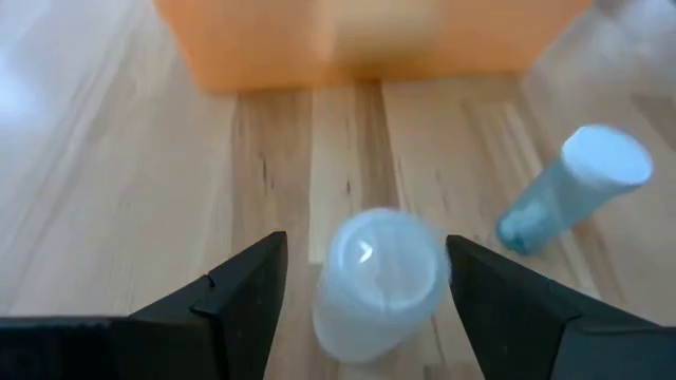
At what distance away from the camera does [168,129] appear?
0.180m

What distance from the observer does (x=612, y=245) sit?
6.68 inches

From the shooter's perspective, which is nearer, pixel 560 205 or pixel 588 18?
pixel 560 205

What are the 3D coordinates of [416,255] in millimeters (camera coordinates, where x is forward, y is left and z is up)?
(86, -19, -16)

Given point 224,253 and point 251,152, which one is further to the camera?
point 251,152

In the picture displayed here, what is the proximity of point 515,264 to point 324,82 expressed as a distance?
0.162m

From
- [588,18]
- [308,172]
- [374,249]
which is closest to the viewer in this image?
[374,249]

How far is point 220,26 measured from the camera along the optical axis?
0.527ft

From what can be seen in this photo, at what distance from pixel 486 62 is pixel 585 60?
0.105 meters

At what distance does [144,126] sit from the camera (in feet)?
0.589

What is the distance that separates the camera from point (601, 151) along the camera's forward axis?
0.119m

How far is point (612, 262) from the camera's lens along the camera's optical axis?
6.47 inches

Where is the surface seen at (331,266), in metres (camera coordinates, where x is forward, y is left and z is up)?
(0.088, 0.002, -0.019)

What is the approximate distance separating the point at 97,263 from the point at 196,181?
0.052 m

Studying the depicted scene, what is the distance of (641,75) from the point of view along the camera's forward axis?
0.869 feet

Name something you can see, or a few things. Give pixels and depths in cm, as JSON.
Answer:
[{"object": "upright pill bottle", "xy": [377, 284], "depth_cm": 8.1}]

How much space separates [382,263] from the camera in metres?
0.083

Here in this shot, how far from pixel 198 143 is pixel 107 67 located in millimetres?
85
